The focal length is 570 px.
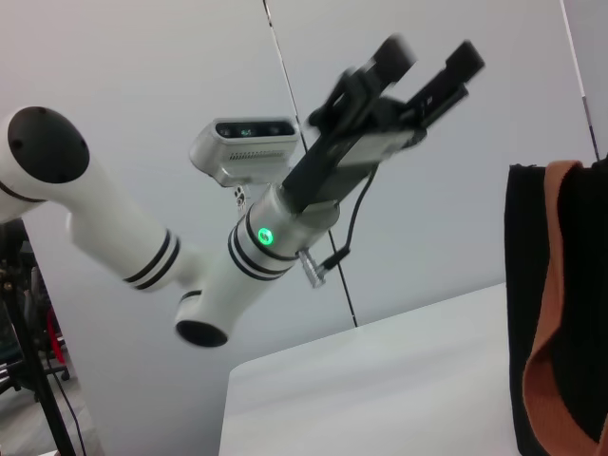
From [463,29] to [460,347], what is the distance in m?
0.447

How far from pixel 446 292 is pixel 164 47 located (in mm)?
533

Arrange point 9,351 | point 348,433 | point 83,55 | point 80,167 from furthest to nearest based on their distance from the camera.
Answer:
1. point 9,351
2. point 83,55
3. point 348,433
4. point 80,167

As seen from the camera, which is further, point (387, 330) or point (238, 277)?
point (387, 330)

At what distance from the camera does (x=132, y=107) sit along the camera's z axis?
79.7cm

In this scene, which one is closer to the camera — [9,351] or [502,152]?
[502,152]

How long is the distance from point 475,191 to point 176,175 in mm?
436

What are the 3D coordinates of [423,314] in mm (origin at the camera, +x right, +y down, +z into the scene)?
(163, 124, 831)

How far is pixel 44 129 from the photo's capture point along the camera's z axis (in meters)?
0.456

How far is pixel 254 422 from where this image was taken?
64.9 cm

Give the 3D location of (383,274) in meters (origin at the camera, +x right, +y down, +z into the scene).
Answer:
(0.108, 0.067, 0.854)

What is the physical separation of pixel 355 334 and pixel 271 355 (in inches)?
5.07

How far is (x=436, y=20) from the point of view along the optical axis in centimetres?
81.8

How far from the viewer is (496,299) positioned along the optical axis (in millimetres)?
813

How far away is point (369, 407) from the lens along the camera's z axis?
0.605m

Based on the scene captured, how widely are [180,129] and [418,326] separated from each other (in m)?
0.428

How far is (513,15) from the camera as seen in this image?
0.827 meters

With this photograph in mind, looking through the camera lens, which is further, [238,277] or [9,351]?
[9,351]

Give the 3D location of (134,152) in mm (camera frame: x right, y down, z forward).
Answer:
(-245, -107, 805)

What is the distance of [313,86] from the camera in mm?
815

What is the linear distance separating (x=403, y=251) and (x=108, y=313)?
436 mm

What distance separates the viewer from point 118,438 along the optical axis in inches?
33.33

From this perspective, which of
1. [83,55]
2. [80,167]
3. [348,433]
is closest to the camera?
[80,167]
